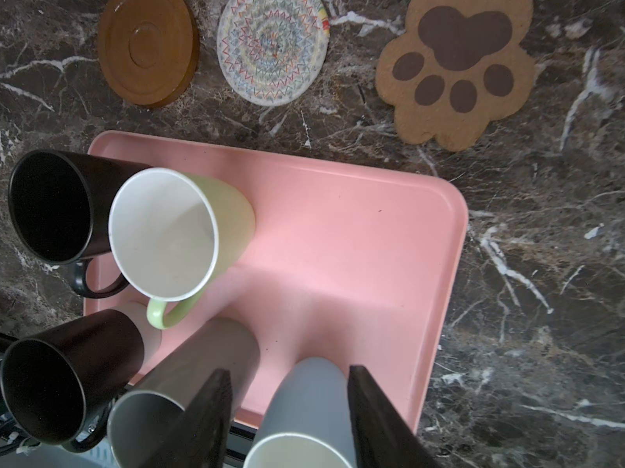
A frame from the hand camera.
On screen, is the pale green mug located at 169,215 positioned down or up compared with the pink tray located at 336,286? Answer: up
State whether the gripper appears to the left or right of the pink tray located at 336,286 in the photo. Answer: left
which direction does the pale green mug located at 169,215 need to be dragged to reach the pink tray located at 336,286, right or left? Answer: right
